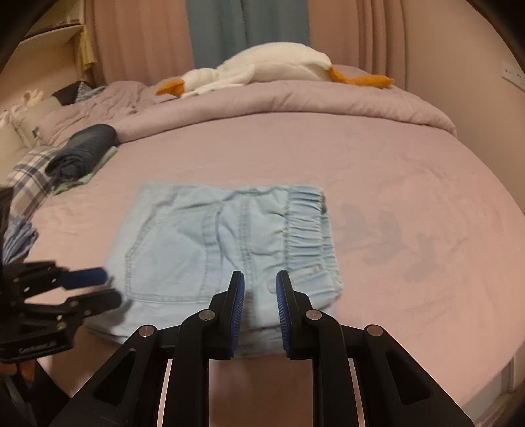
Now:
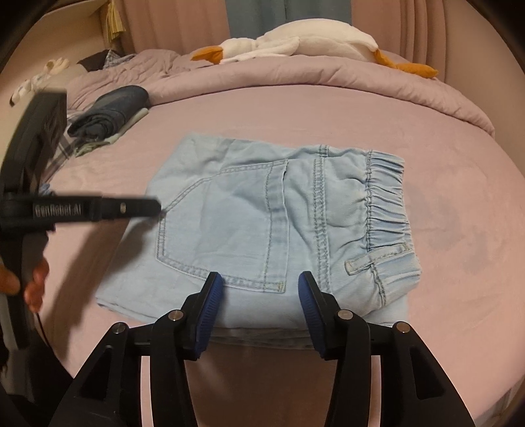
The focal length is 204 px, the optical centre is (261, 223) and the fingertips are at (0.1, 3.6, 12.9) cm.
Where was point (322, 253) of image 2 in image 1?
[249, 277]
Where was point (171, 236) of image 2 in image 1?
[137, 269]
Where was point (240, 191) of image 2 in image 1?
[184, 230]
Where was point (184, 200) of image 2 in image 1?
[145, 240]
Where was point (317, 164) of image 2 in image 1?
[244, 203]
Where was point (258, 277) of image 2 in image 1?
[197, 299]
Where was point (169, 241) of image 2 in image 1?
[135, 273]
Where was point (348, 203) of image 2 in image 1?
[267, 235]
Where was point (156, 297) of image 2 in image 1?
[126, 321]
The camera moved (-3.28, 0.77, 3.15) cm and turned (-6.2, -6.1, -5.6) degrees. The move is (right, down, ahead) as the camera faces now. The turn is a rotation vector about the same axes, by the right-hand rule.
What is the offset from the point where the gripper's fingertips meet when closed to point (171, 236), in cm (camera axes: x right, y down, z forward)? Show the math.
Same point in image 1: (137, 269)
Lens distortion: too large to triangulate
Depth by eye ≈ 14.2 cm
Right of the camera ≈ -6.7 cm
Down from the camera ≈ 1.0 cm
From the fingertips = (right, down, depth) − fingertips = (-6.7, 1.0, 14.2) − (0.1, 3.6, 12.9) = (-6.8, -2.6, 1.3) cm
Is that point where the fingertips would close? no
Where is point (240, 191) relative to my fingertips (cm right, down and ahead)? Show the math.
Same point in image 1: (184, 230)
Lens distortion: too large to triangulate
Depth by eye ≈ 14.6 cm
Right of the camera = (x − centre x) × depth / focal length = (240 − 261) × 14.6 / 204 = -1.5 cm
Down from the camera = (y − centre y) × depth / focal length = (191 − 223) × 14.6 / 204 = -2.3 cm
From the fingertips = (right, down, depth) − fingertips = (-1.5, -2.3, 14.6) − (0.1, 3.6, 12.9) = (-1.6, -5.9, 1.7) cm
Is that point where the fingertips would close? no
